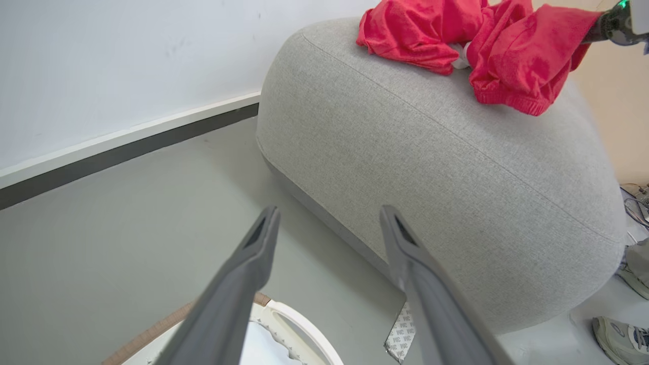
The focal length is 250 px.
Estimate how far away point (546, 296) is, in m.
0.283
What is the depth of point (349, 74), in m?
0.326
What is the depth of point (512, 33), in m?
0.264
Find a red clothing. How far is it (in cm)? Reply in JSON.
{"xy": [526, 51], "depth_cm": 25.0}
